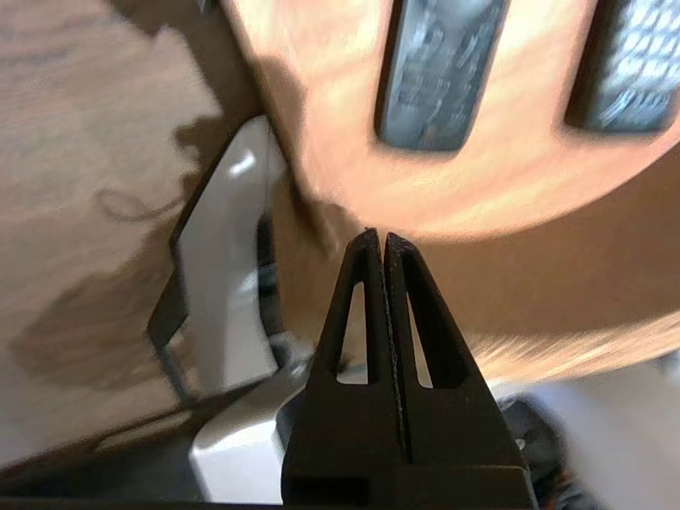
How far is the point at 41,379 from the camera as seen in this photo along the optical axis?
34.48 inches

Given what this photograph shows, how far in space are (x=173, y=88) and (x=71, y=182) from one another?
0.741 feet

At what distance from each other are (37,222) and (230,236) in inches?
17.11

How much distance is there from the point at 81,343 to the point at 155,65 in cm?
52.3

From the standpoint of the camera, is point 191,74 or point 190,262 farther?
point 191,74

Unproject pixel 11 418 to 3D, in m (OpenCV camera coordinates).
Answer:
(-0.640, 0.320, 0.897)

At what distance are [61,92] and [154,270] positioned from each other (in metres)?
0.32

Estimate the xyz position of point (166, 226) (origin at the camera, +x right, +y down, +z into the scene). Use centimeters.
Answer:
(-30.1, -5.0, 80.6)

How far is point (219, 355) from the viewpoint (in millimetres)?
611

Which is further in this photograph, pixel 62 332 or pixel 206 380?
pixel 62 332

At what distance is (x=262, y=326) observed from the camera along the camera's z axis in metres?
0.60

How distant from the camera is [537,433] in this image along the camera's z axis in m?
0.31

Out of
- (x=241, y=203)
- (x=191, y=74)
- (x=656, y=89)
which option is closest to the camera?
(x=656, y=89)

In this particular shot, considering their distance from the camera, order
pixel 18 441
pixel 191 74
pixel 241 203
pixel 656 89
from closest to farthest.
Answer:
pixel 656 89 < pixel 241 203 < pixel 191 74 < pixel 18 441

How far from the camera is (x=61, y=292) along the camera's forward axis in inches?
32.12

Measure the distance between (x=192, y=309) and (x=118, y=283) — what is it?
0.33 m

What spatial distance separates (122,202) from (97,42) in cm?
24.3

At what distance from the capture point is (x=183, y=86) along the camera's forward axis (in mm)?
726

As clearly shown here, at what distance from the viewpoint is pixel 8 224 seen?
755 millimetres

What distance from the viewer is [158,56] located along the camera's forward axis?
27.74 inches

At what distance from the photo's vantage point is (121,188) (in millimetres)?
766

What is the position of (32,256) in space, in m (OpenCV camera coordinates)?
(-0.521, 0.002, 0.782)

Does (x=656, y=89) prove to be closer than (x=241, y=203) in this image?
Yes
